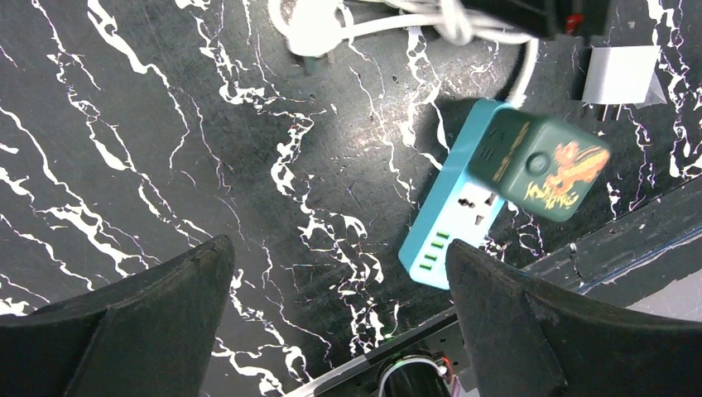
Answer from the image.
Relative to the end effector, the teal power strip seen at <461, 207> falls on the right.
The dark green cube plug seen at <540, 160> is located 5.6 inches from the end effector's fingertips.
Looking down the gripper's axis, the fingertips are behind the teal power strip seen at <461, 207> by 3.8 inches.
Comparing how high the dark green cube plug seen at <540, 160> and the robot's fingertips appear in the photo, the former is higher.
